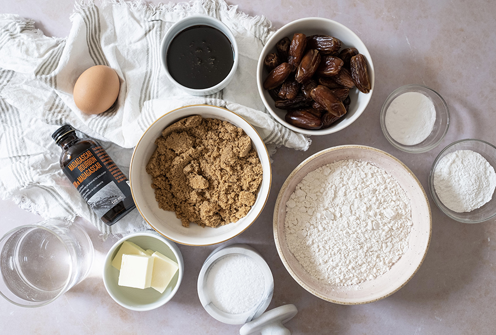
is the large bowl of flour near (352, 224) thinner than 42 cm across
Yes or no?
yes

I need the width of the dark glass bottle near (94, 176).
Around 5.0 cm, I'd say.

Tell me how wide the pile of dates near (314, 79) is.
I'd put it at 11.7 cm.

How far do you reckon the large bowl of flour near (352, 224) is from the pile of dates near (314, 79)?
Looks like 17.4 cm.

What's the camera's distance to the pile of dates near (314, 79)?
Maybe 44.3 cm.

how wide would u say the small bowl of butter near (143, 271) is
Probably around 9.3 cm.

